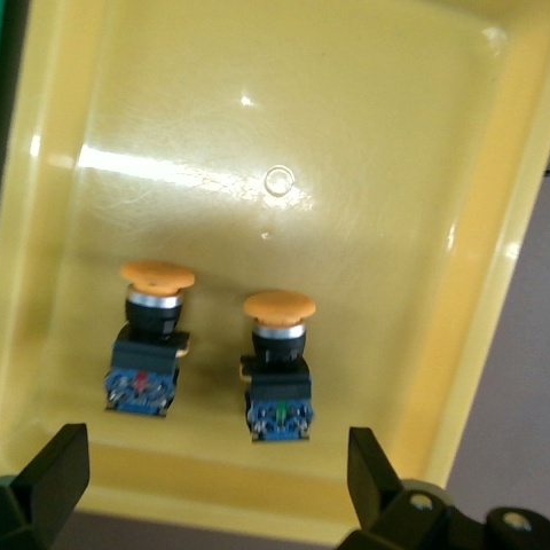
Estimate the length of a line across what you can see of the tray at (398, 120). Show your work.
Physical size ≈ 26.5 cm
Opposite edges: (0, 205), (507, 281)
Size in the image = √((507 − 0)² + (281 − 205)²) = 513 px
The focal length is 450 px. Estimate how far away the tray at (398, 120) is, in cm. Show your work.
Depth = focal length × physical size / size in the image = 450 × 26.5 / 513 = 23.2 cm
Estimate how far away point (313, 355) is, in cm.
26.8
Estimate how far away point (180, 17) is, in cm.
23.2
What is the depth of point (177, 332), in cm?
25.0
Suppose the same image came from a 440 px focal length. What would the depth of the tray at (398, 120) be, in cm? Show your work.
Depth = focal length × physical size / size in the image = 440 × 26.5 / 513 = 22.7 cm
